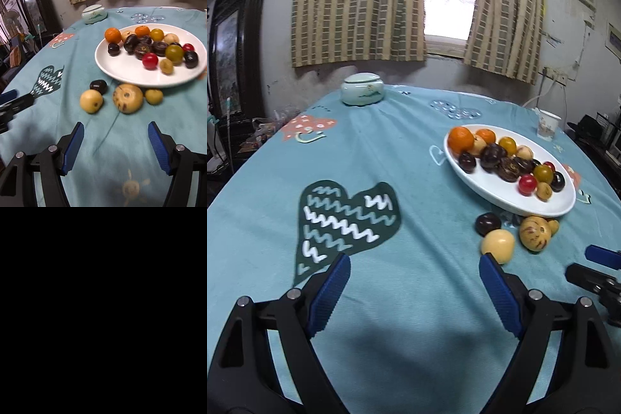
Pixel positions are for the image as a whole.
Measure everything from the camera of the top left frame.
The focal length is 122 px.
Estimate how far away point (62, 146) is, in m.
0.073
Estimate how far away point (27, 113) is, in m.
0.238
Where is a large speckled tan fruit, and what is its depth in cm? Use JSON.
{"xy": [127, 98], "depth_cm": 17.6}
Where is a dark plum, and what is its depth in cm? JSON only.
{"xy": [98, 86], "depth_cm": 21.6}
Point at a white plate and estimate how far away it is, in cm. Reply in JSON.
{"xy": [118, 70], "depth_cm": 25.1}
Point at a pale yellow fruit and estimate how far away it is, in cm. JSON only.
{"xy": [91, 101], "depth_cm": 19.0}
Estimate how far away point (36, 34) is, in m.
1.423
